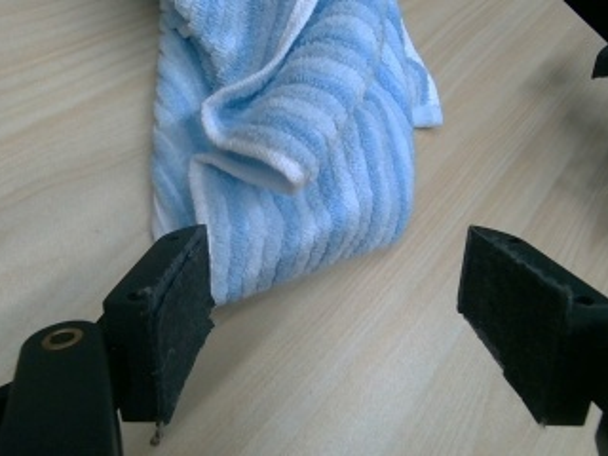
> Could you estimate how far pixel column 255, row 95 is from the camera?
14.5 centimetres
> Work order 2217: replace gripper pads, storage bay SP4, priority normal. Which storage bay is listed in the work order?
The work order lists storage bay SP4.
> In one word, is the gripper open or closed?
Open
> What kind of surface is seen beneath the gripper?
It is a light surface with a wood-grain pattern.
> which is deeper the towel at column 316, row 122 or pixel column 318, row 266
pixel column 318, row 266
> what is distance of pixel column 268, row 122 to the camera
13.3 centimetres
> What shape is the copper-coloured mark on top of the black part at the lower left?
A round ring
